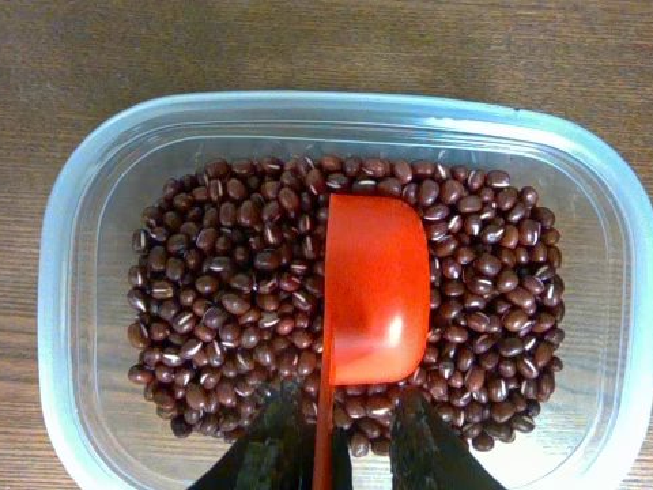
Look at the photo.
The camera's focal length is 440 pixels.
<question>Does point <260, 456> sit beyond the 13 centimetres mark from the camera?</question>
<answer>no</answer>
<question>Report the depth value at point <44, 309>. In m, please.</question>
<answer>~0.115 metres</answer>
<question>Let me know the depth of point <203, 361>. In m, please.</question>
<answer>~0.137 metres</answer>
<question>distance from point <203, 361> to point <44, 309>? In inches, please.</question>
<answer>~1.7 inches</answer>
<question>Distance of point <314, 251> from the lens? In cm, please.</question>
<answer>~13.5 centimetres</answer>
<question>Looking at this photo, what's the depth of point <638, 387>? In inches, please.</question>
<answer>~4.4 inches</answer>
